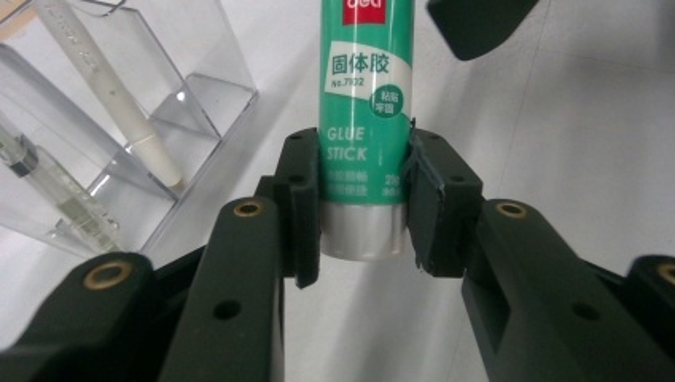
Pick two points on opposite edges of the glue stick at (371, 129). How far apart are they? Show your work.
Real span ~ 2.1 cm
Edges: (318, 128), (407, 131)
Span in pixels = sqrt((407 - 318)**2 + (131 - 128)**2) = 89 px
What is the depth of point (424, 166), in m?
0.07
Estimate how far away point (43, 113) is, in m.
0.11
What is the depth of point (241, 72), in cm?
19.6
